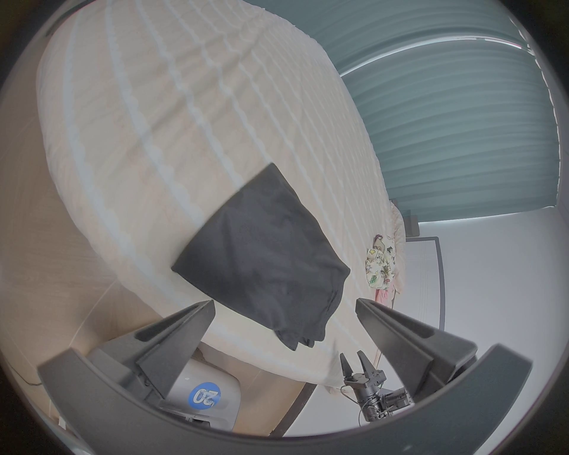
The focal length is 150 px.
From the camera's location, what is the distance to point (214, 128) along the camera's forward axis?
0.18 m

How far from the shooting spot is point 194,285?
0.14m

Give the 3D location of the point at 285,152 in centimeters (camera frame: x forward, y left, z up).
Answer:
(27.6, -0.3, 14.5)

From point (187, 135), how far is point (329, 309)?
388mm

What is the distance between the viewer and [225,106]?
0.612 ft

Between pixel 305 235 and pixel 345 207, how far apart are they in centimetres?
25.7

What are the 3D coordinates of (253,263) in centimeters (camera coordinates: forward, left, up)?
(19.3, 3.9, -4.6)

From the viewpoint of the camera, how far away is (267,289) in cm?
20.2

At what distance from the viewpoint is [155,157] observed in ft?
0.41

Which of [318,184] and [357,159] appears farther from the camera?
[357,159]

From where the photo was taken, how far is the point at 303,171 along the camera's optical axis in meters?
0.31

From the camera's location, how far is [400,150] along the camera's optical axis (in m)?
1.18

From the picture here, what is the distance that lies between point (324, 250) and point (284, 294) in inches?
4.84

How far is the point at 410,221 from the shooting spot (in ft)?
4.96

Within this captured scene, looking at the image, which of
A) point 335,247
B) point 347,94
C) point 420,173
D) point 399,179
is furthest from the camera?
point 399,179

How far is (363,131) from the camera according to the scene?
86.9cm

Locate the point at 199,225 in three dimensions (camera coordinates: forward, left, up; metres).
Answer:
(0.159, 0.095, 0.003)

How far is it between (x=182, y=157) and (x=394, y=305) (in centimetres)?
150.7

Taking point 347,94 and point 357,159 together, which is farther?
point 347,94

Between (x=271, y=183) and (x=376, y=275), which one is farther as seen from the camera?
(x=376, y=275)

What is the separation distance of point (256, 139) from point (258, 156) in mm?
31

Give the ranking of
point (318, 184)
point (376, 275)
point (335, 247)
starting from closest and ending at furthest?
point (318, 184) < point (335, 247) < point (376, 275)

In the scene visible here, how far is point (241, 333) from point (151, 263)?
0.477 ft
